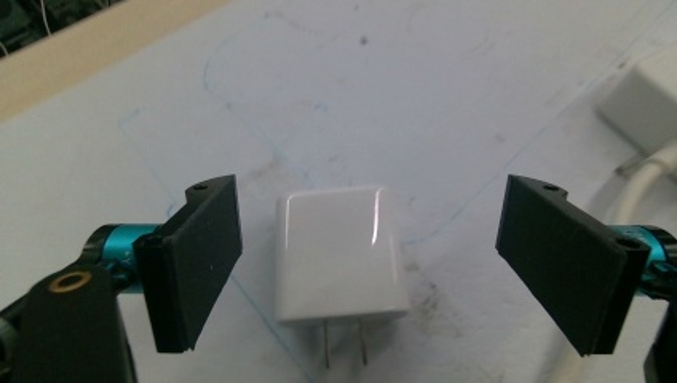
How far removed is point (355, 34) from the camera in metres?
0.22

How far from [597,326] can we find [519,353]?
7.3cm

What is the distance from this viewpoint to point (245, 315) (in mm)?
143

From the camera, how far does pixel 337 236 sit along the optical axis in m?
0.13

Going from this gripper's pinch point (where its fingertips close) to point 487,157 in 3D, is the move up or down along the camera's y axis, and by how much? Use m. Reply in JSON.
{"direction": "up", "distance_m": 0.025}

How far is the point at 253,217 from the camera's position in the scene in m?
0.16

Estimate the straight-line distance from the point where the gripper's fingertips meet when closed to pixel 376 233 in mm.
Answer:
20

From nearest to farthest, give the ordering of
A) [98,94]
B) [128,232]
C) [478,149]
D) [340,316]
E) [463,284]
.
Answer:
[128,232], [340,316], [463,284], [478,149], [98,94]

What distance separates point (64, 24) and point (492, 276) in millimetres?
1523

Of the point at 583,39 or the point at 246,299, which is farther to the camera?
the point at 583,39

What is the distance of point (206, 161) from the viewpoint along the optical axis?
0.18 meters

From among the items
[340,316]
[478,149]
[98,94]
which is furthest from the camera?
[98,94]

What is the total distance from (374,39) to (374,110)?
0.06m

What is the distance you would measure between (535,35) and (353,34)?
112 mm

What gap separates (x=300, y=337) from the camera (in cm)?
13.8

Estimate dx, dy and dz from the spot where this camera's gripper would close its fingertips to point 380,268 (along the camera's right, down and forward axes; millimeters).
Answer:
(6, 20, 11)

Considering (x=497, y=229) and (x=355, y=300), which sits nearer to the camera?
(x=355, y=300)

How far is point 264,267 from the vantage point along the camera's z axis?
15.2cm

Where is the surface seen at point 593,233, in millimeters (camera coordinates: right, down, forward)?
(53, 9, 71)

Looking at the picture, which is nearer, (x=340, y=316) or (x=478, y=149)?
(x=340, y=316)

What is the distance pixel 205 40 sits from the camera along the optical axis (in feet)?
0.73

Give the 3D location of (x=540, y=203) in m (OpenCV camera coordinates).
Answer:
(0.052, 0.003, 0.088)

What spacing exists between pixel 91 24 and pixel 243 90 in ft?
0.44

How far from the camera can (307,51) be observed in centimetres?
21.3

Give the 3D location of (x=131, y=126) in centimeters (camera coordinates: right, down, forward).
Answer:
(-11.5, -3.6, 19.2)

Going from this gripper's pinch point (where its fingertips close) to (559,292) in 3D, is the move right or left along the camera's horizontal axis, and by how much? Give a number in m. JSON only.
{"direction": "right", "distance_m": 0.042}

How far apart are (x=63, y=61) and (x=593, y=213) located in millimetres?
314
